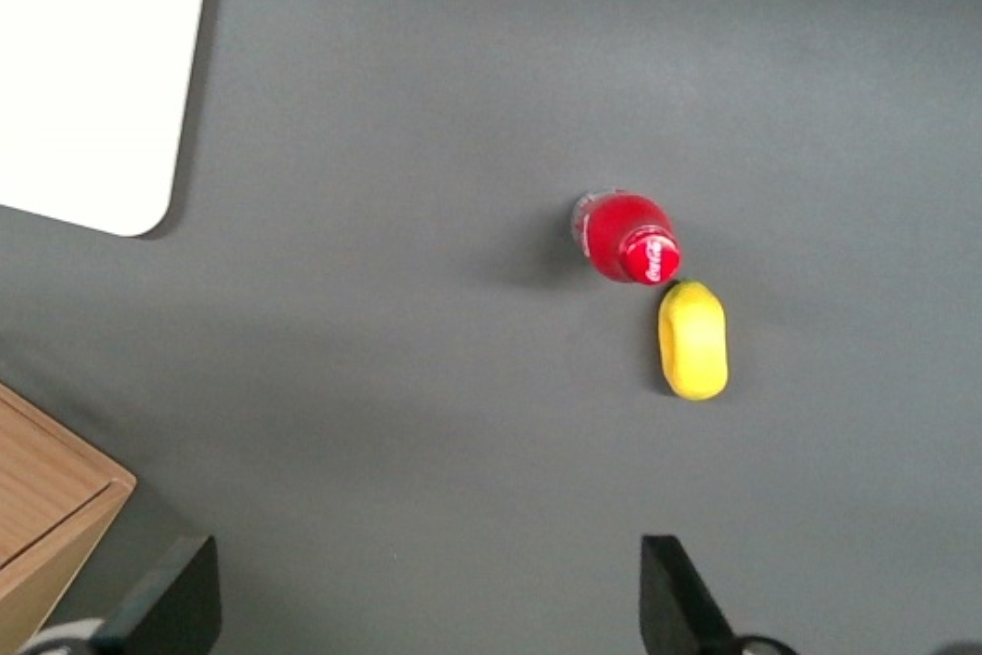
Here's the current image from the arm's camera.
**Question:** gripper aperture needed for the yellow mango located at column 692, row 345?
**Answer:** 0.043 m.

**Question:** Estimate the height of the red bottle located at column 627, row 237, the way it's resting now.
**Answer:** 0.183 m.

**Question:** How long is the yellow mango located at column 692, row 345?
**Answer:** 0.081 m.

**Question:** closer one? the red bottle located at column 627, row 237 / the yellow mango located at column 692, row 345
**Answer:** The red bottle.

